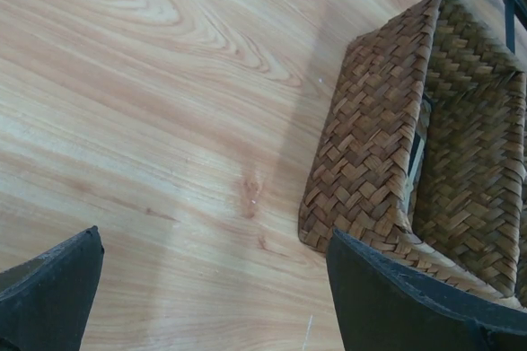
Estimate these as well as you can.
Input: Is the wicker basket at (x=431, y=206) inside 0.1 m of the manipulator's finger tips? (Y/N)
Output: N
